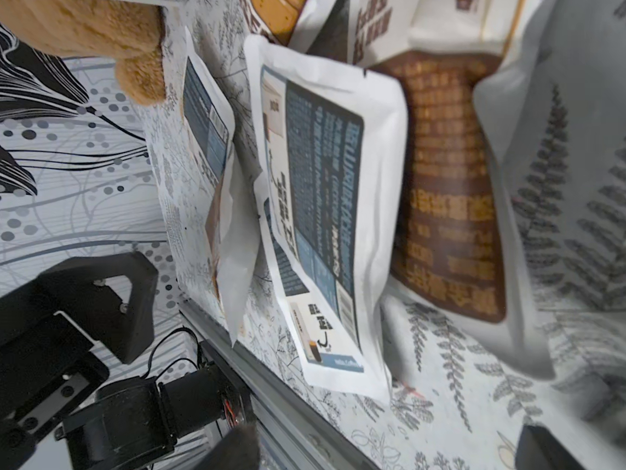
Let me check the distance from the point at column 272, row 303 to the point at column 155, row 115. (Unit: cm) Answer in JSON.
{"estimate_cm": 36.7}

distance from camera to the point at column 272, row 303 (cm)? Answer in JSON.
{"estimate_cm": 30.0}

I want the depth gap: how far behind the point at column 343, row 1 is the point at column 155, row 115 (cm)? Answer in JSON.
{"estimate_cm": 41.6}

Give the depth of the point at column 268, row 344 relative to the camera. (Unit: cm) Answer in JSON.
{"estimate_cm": 32.8}

